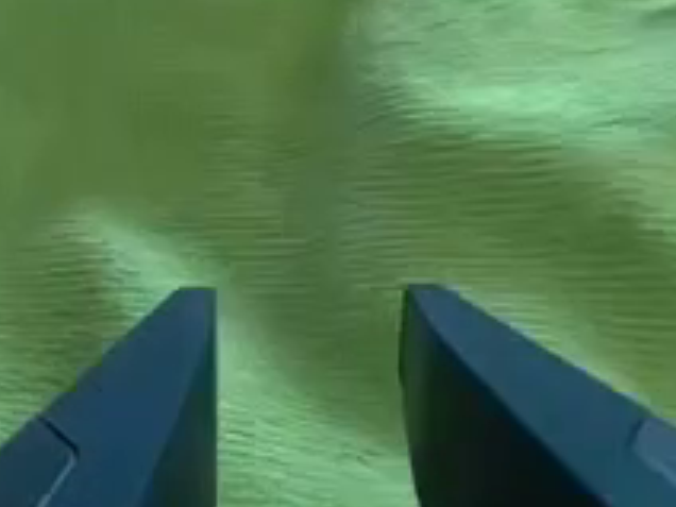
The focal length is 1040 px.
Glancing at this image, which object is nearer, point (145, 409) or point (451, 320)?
point (145, 409)

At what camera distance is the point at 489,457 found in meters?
0.084

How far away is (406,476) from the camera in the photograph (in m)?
0.163

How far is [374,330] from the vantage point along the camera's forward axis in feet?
0.584

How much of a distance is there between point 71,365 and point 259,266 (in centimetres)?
3.8

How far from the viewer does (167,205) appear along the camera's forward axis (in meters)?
0.200

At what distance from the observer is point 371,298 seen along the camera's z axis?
7.11 inches

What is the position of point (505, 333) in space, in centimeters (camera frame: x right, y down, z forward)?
(1.4, 0.7, 9.5)

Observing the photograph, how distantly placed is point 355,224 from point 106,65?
2.76 inches

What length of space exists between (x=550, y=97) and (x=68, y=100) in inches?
3.89

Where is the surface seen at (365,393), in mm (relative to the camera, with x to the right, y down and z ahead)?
(4, 22, 173)

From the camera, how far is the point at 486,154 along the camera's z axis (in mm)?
187

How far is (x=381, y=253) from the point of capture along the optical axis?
0.184 m

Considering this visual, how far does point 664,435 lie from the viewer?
0.077 meters

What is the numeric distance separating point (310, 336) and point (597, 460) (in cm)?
11.0

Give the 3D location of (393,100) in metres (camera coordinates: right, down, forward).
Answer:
(0.010, -0.029, 0.193)

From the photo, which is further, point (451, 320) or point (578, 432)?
point (451, 320)

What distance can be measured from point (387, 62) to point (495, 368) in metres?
0.121

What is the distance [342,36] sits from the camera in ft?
0.679

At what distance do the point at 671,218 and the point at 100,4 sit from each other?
12.6 centimetres
